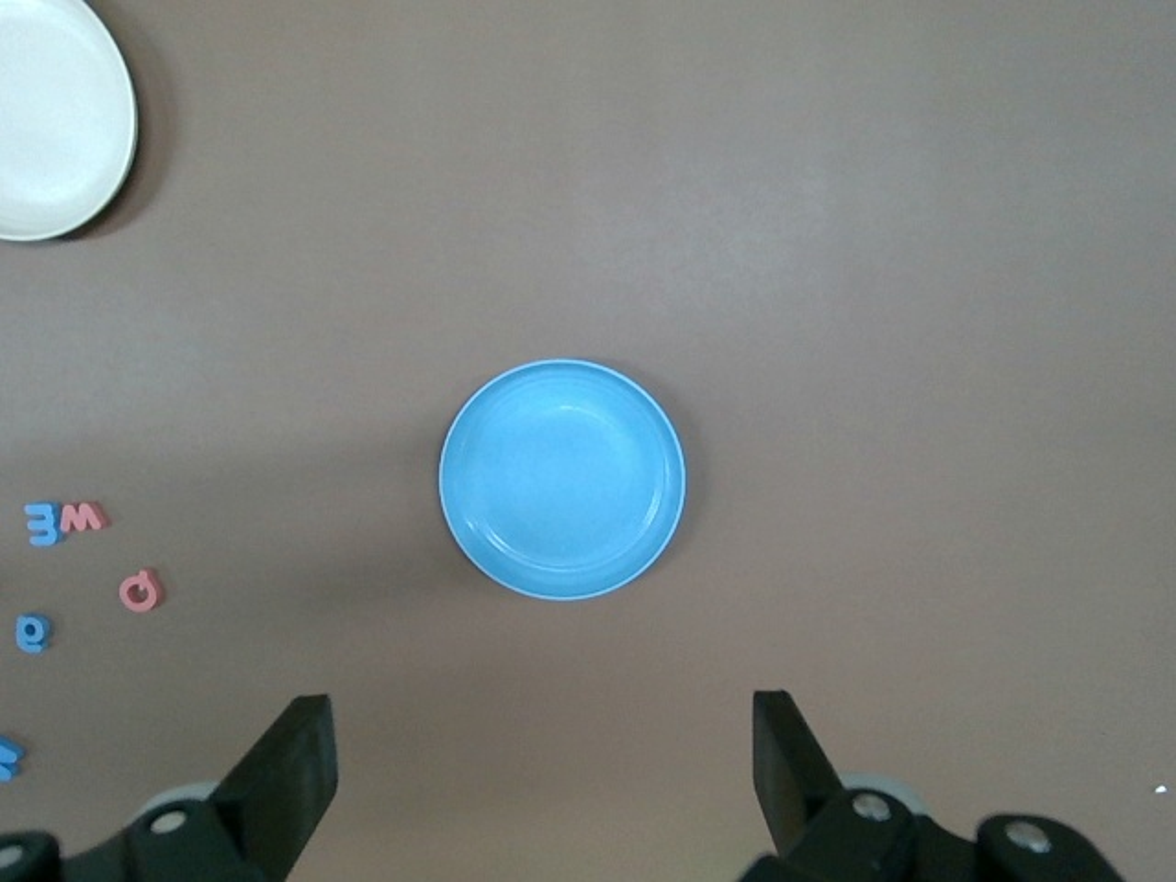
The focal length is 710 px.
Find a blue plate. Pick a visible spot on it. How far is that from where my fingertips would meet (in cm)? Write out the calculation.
Where the fingertips would meet: at (545, 702), depth: about 16.4 cm
Blue plate: at (563, 478), depth: about 59.1 cm
Ahead = object depth - fingertip depth = 59.1 - 16.4 = 42.7 cm
Right of the fingertips: about -1.3 cm
Down from the fingertips: about -3.1 cm
Distance = sqrt(ahead^2 + right^2 + down^2) = sqrt(42.7^2 + (-1.3)^2 + (-3.1)^2) = 42.8 cm
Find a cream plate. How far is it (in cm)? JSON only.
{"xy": [48, 111], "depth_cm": 55.0}
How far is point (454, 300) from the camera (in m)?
0.574
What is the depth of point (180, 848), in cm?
9.7
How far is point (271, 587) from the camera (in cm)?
61.8
